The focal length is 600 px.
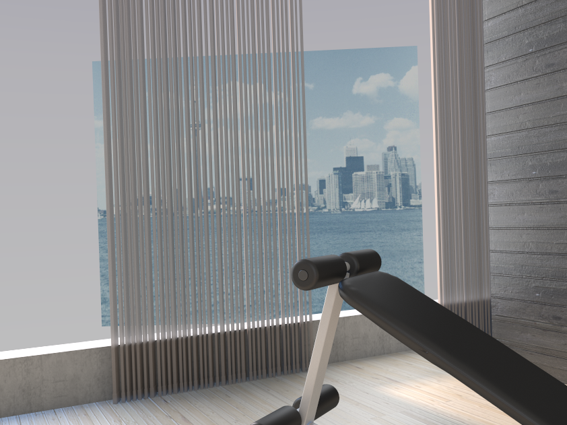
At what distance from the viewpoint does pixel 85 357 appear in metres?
2.81

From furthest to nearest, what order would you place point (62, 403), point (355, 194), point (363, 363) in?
point (355, 194) > point (363, 363) > point (62, 403)

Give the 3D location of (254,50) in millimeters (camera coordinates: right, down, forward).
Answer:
(-155, -858, 3175)

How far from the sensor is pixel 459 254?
3.85m

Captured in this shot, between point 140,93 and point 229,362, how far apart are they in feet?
4.67

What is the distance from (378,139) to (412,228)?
5175 millimetres

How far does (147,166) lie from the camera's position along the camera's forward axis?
293 centimetres

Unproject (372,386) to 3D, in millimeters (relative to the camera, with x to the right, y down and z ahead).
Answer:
(440, 866, 2958)

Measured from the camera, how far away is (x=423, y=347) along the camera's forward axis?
1412 millimetres

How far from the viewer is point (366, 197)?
32.4m

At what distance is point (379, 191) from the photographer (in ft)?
106

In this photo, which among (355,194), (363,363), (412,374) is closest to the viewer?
(412,374)

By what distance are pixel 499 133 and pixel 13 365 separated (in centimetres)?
269

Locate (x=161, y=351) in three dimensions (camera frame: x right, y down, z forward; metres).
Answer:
(-0.60, 0.68, 2.91)

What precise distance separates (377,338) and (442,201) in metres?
0.95

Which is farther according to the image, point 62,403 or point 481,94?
point 481,94

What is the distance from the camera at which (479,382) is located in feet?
4.43

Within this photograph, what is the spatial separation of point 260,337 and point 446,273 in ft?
4.26

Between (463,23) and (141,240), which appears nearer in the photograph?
(141,240)

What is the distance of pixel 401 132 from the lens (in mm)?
32388

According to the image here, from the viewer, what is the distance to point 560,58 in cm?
291

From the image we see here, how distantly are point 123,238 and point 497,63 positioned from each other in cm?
216

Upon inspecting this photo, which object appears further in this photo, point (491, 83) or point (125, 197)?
point (491, 83)
